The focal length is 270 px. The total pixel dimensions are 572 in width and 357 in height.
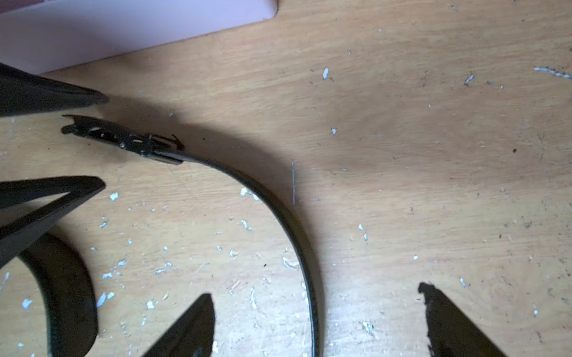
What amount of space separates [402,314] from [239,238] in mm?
133

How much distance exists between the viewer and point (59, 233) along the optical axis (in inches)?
10.26

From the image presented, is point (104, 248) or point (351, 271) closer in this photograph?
point (351, 271)

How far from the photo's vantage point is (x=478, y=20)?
185 mm

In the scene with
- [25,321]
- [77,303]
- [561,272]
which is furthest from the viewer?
[25,321]

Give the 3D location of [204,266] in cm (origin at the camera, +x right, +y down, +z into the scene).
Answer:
(-6.4, 6.5, 23.0)

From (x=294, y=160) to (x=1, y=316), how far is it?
0.951 feet

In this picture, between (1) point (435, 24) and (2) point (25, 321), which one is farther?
(2) point (25, 321)

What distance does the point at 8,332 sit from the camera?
26.9cm

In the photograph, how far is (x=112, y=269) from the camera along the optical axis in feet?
0.814

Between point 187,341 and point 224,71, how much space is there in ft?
0.641

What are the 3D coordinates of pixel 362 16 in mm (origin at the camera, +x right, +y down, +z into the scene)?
(63, -124, 204)

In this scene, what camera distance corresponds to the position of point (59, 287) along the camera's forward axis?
226mm

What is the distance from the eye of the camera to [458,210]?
187mm

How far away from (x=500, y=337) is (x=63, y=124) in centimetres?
39.1

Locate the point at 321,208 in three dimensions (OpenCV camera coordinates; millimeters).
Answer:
(29, 21, 209)

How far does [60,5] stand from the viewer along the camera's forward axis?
183 mm

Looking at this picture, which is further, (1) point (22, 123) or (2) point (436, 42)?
(1) point (22, 123)

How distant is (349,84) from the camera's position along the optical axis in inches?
8.11

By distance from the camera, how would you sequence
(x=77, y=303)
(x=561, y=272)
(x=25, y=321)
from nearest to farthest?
(x=561, y=272), (x=77, y=303), (x=25, y=321)

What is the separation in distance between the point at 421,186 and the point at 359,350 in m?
0.121

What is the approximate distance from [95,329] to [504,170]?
0.342 metres

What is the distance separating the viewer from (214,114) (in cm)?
23.1
